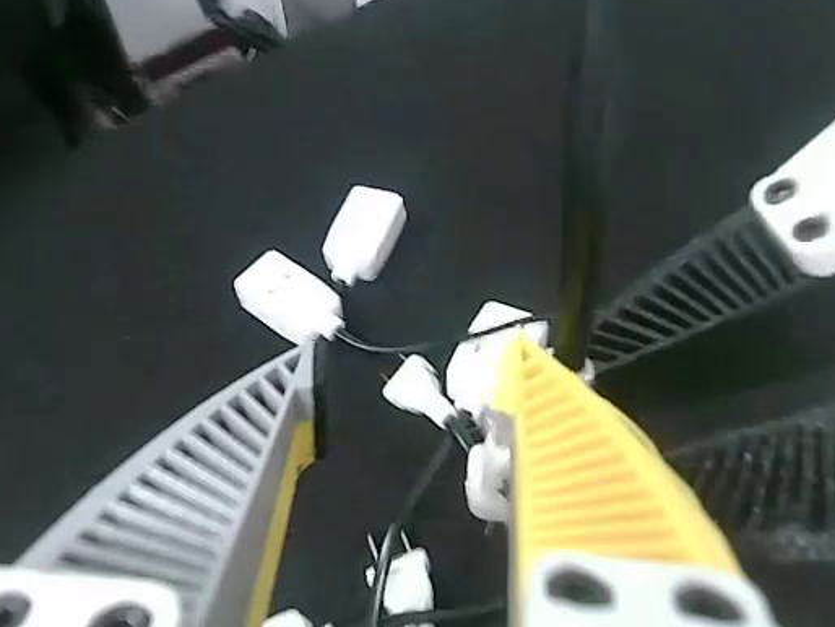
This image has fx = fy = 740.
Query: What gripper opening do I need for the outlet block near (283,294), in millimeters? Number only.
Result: 34
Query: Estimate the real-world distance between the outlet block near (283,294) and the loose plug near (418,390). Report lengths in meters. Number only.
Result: 0.081
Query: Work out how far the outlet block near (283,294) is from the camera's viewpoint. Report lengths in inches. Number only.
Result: 14.0
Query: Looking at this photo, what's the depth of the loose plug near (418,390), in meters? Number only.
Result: 0.320
